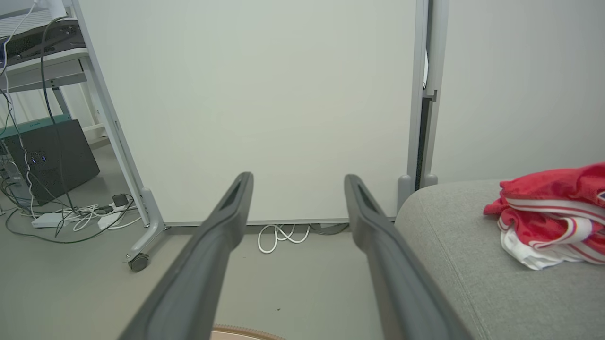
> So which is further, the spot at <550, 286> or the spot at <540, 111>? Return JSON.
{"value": "spot at <540, 111>"}
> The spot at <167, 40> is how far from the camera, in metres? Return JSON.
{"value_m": 0.666}
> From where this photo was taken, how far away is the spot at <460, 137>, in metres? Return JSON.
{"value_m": 0.681}
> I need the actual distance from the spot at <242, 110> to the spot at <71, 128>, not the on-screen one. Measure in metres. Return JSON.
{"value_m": 1.843}
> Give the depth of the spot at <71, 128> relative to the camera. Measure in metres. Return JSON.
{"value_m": 1.700}
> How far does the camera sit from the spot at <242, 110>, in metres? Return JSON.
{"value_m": 0.727}
